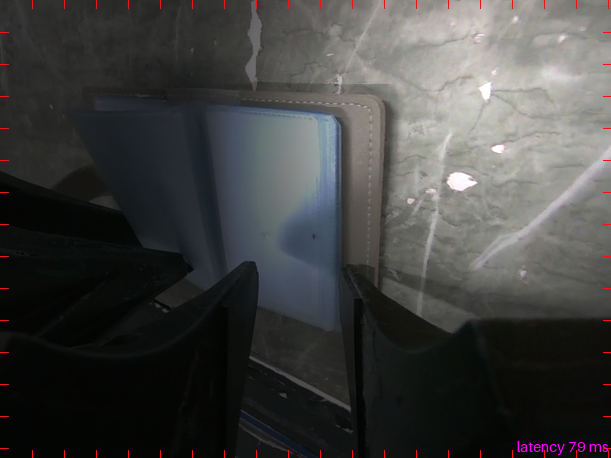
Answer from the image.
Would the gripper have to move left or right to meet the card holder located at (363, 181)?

Right, that's it.

